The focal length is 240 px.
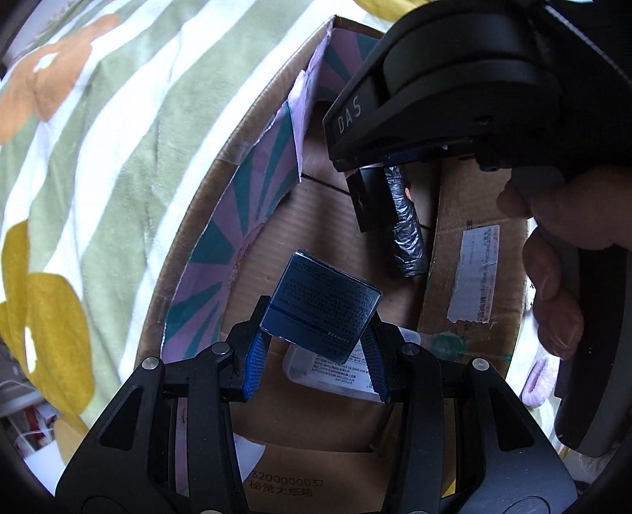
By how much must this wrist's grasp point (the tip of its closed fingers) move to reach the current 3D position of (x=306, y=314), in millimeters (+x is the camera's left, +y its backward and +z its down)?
(3, 44, -9)

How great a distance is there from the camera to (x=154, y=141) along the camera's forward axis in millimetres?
166

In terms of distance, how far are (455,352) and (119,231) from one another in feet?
0.880

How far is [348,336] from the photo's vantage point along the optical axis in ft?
0.282

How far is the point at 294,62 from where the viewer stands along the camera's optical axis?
99 millimetres

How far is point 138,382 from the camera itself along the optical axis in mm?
52

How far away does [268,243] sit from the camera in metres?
0.179

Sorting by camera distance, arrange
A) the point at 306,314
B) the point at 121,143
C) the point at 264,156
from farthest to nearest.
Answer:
the point at 121,143 → the point at 264,156 → the point at 306,314

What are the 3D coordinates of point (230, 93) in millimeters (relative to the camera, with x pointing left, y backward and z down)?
(79, -183, -140)

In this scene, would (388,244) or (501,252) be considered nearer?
(501,252)

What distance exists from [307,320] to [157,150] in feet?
0.626

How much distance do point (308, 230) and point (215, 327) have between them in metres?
0.098

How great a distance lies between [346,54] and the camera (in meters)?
0.149

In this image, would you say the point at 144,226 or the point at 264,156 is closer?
the point at 264,156

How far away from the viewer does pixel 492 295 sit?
0.120 metres

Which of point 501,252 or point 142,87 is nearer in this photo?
point 501,252

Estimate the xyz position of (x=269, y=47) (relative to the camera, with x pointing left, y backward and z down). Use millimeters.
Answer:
(50, -194, -212)

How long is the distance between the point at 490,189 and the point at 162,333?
0.716 feet

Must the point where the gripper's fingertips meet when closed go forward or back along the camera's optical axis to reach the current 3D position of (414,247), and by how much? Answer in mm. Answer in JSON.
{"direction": "forward", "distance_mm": 48}

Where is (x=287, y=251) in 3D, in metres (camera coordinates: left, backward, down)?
(0.021, -0.181, 0.005)

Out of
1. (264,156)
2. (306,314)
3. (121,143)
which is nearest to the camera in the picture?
(306,314)

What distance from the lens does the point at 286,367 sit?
0.142 m

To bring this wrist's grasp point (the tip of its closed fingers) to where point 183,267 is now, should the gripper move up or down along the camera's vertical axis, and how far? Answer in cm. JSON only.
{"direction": "up", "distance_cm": 2.6}

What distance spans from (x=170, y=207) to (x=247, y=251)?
0.074 m

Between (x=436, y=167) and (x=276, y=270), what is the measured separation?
0.180 metres

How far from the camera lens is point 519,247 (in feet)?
0.369

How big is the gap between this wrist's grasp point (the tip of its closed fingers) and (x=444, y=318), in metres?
0.094
